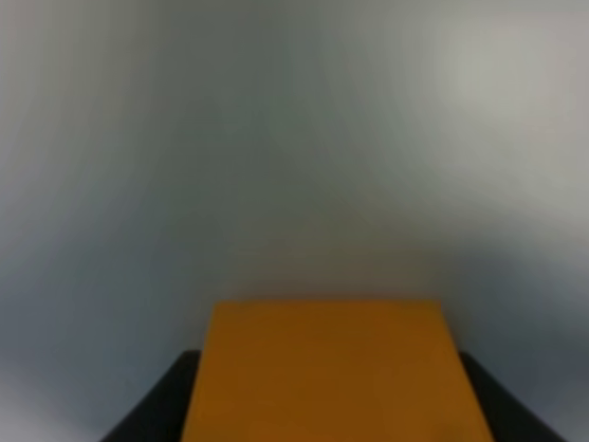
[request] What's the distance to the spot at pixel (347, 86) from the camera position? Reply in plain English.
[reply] I'd estimate 10.7 cm.
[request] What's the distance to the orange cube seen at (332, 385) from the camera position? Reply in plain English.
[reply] I'd estimate 9.7 cm.
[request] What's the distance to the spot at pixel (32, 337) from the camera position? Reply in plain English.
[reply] I'd estimate 13.3 cm.
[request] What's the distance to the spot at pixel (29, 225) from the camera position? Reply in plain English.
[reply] I'd estimate 12.4 cm.
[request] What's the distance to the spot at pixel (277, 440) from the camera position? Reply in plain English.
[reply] I'd estimate 8.6 cm.
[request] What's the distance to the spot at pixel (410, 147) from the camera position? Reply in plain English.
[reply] I'd estimate 11.0 cm.
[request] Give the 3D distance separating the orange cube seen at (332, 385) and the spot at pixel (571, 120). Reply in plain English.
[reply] 5.9 cm
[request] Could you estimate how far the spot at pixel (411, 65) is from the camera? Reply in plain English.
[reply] Somewhere near 10.5 cm.
